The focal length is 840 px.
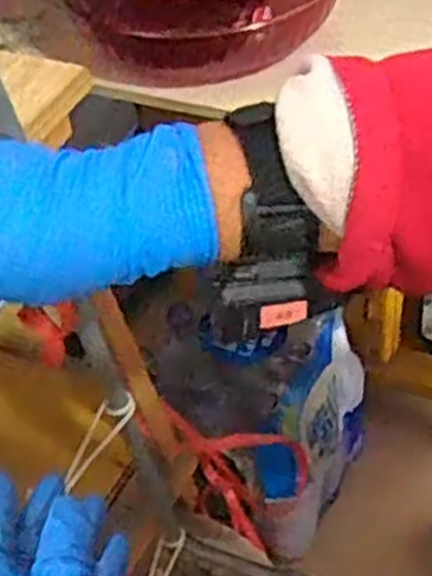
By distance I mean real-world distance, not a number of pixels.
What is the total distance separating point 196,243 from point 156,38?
0.829 ft

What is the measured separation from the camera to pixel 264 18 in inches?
22.81

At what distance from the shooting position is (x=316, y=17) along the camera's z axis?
0.594 m

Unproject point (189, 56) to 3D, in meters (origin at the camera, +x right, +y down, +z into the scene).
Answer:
(-0.018, -0.157, 0.608)

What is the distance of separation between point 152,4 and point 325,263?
25.0 centimetres

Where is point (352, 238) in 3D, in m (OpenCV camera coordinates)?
(0.060, -0.021, 0.372)

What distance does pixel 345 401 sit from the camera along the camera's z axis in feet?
2.920

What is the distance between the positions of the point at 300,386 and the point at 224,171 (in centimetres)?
45.9

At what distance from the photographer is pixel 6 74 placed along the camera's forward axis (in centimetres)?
53.0

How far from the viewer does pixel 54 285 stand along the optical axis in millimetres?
391

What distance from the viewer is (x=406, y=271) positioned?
0.386 meters

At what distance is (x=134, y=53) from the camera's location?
0.611 meters

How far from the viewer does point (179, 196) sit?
1.261 feet

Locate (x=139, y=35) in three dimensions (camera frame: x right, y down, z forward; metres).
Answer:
(-0.050, -0.167, 0.593)

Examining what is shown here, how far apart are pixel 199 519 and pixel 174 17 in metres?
0.464

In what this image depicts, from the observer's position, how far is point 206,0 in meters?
0.563
